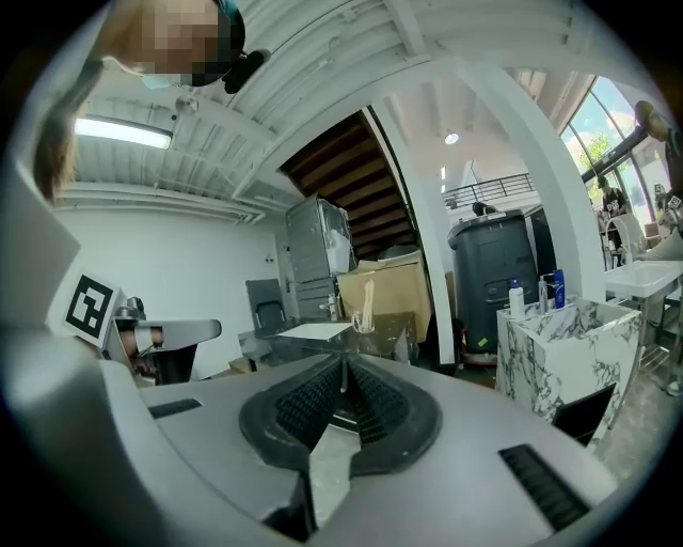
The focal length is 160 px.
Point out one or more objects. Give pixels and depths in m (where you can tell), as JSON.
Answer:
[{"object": "cup", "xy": [363, 319], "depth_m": 0.659}, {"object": "marble cabinet", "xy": [560, 358]}]

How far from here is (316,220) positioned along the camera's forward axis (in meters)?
1.501

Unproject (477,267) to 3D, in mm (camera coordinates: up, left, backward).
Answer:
(48, -872, -885)

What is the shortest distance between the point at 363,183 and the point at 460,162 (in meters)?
4.801

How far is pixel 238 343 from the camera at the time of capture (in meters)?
2.248

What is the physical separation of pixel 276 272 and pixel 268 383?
337.5 centimetres

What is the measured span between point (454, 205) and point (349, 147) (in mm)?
5839

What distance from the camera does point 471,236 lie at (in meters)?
0.910

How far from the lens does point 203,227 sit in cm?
210.4

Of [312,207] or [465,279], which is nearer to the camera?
[465,279]

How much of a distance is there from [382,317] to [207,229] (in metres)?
2.958

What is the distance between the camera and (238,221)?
256.2cm

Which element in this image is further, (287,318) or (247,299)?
(287,318)

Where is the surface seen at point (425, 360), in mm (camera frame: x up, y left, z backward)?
(-684, -649, -1131)

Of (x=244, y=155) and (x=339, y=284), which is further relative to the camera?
(x=244, y=155)

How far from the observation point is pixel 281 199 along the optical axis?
103.54 inches

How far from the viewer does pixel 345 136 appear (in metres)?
1.512

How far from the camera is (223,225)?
94.21 inches
